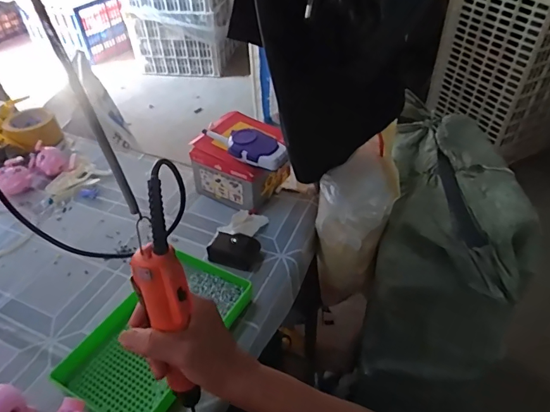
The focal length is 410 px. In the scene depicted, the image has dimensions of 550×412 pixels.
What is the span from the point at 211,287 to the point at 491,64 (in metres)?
1.367

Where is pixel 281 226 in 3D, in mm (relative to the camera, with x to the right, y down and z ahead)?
(12, 36, 724)

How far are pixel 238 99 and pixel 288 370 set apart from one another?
1.722 m

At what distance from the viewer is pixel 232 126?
774mm

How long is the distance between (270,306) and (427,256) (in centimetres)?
25.2

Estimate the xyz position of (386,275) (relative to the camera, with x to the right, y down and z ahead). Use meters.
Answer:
(0.182, 0.113, 0.675)

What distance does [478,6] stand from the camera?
140.5cm

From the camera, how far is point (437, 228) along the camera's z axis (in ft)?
2.250

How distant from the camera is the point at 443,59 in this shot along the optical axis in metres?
1.648

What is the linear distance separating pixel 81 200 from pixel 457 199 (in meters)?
0.708

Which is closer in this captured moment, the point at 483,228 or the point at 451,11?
the point at 483,228

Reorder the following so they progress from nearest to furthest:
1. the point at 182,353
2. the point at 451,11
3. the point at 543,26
the point at 182,353
the point at 543,26
the point at 451,11

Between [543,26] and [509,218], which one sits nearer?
[509,218]

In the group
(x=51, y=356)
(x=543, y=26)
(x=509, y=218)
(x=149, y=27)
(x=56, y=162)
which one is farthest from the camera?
(x=149, y=27)

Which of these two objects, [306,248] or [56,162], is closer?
[306,248]

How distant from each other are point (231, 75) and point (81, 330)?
7.381 ft

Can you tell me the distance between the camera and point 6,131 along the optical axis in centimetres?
92.3

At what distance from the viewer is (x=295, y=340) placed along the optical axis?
1230mm

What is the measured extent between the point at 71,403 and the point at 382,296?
1.520ft

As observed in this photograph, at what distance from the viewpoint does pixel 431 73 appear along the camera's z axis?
1.743 metres

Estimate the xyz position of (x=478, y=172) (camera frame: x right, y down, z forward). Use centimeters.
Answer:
(39.0, -6.5, 79.2)

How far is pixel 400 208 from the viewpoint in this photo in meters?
0.754

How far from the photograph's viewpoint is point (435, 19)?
1629mm
